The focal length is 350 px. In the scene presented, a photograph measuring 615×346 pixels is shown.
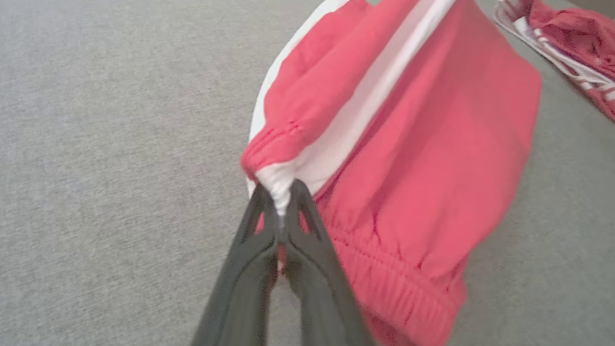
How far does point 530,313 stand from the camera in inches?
7.99

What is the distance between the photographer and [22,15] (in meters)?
0.237

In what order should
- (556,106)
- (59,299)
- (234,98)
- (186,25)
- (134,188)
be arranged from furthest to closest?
(556,106) > (186,25) > (234,98) > (134,188) > (59,299)

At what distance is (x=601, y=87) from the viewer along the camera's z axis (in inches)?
13.47

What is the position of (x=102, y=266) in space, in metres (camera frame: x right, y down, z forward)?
(-0.093, 0.043, 0.150)

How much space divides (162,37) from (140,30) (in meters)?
0.019

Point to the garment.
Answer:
(414,131)

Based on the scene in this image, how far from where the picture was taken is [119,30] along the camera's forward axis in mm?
246

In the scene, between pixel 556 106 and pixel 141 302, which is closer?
pixel 141 302

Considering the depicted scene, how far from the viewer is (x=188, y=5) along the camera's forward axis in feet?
0.946

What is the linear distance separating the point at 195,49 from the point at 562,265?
0.287 m

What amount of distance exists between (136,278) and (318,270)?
115mm

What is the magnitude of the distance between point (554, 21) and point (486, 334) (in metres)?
0.337

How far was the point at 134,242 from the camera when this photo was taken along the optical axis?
0.522 feet

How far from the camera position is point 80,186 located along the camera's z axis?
0.167 meters

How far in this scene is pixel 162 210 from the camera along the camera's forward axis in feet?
0.562

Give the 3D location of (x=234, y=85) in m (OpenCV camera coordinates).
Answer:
(-0.050, -0.060, 0.233)

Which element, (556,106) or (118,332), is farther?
(556,106)
